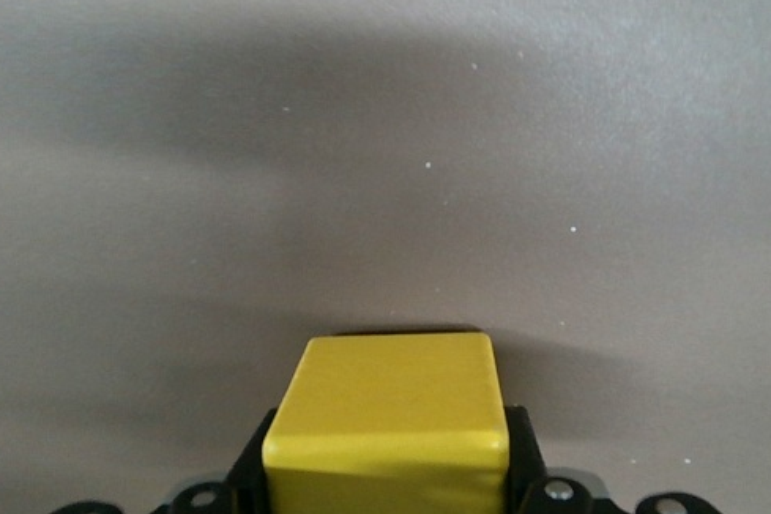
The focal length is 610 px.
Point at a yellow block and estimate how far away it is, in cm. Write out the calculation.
Location: (387, 446)
Edges: (264, 462), (506, 462)
Size in the image = 506 − 264 = 242 px
True size ≈ 4.8 cm
Depth = focal length × true size ÷ size in the image = 610 × 4.8 ÷ 242 = 12.1 cm
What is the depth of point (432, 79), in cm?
15.8
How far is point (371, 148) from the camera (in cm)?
16.2
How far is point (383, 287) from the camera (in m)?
0.171
